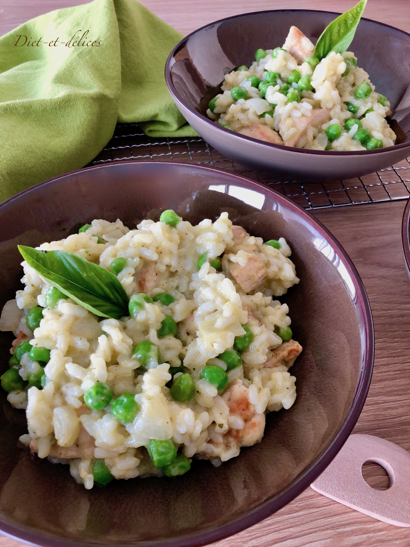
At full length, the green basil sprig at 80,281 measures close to 6.4 cm.
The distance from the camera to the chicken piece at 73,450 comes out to 28.6 cm.
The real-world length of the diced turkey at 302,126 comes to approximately 3.8 cm.
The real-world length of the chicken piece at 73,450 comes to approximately 3.0 cm.
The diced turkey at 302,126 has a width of 2.0 cm.
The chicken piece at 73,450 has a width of 1.6 cm.
